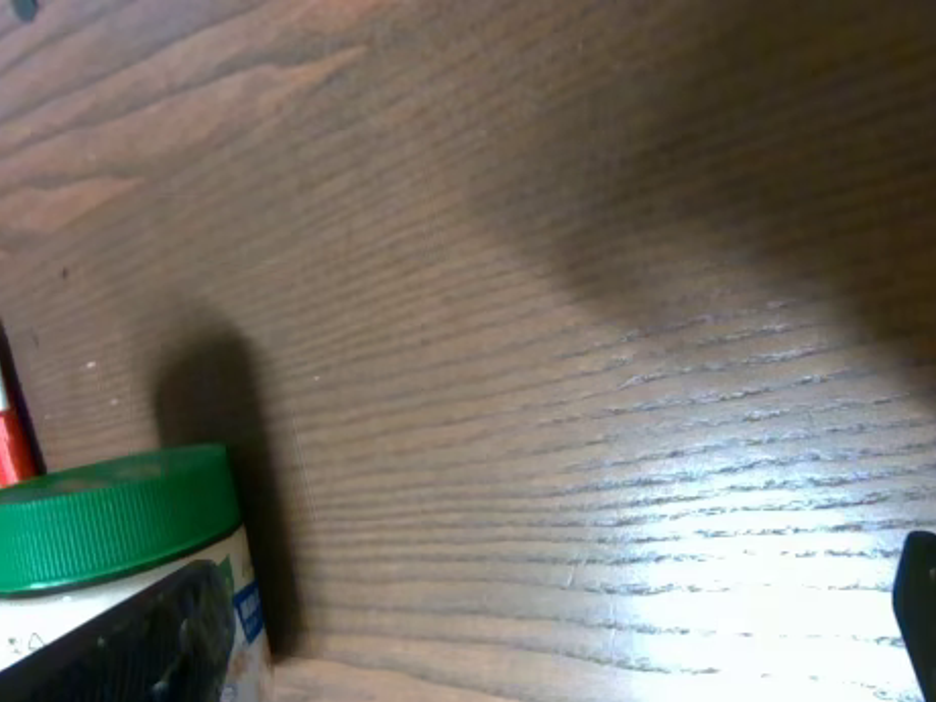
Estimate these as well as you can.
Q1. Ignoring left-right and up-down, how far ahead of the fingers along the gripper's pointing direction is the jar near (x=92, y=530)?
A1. Approx. 63 millimetres

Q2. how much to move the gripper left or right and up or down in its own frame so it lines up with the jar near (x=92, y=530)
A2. Left by 117 millimetres; down by 38 millimetres

